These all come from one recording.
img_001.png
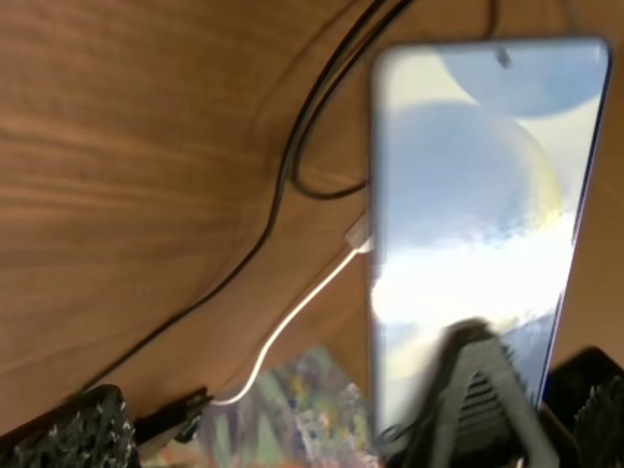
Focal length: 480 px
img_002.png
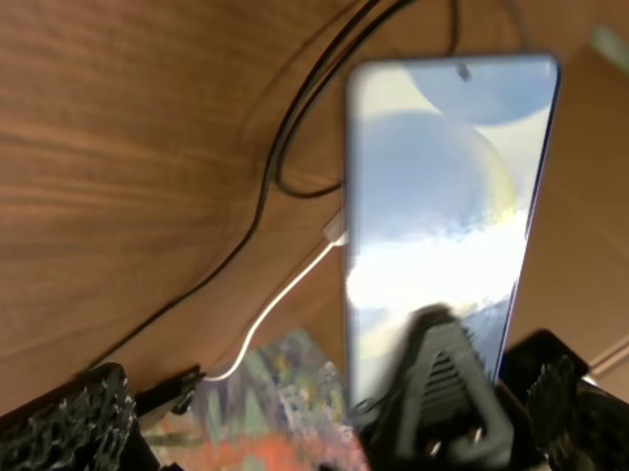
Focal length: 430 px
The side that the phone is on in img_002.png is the right.
